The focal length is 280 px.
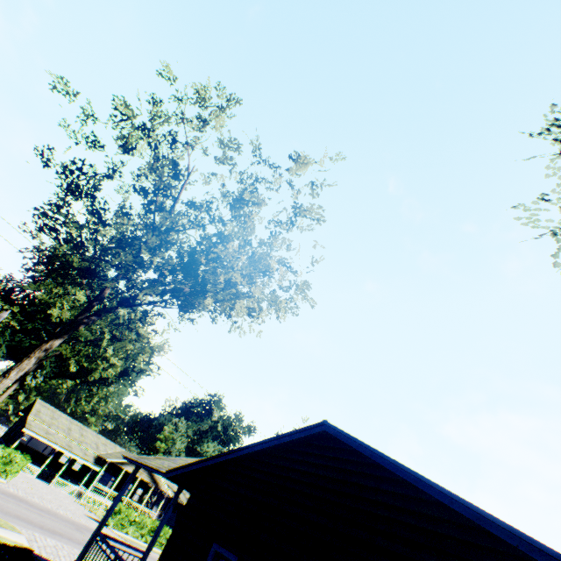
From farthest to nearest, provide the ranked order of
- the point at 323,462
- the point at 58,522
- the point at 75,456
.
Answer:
the point at 75,456 → the point at 58,522 → the point at 323,462

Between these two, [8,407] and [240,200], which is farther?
[8,407]

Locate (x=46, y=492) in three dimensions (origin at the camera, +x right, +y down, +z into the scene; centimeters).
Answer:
(-2321, 2104, 2788)

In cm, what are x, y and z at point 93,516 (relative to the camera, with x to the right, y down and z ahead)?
(-1890, 2386, 2833)

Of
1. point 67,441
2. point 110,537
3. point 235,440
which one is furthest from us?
point 235,440

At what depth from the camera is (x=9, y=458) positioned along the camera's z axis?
77.8 feet

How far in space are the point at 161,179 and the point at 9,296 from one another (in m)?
66.5

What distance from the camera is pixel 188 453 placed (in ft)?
233

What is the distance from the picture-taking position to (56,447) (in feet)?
109

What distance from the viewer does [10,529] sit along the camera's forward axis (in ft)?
45.5

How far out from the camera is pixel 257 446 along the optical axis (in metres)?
8.27

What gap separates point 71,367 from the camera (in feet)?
96.4

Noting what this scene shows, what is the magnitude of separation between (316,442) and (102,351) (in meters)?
34.1

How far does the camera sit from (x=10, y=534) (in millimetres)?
13250

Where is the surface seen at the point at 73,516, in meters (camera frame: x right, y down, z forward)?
(-17.38, 19.80, 23.52)

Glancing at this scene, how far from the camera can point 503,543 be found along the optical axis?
173 inches

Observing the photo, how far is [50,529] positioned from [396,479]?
76.2ft

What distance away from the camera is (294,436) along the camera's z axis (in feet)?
25.3

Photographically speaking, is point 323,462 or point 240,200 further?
point 240,200

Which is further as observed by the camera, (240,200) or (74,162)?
(240,200)

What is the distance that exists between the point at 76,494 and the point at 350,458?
45.6m

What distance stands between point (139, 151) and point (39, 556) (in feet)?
61.4

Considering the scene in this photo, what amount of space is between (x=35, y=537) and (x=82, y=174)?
736 inches
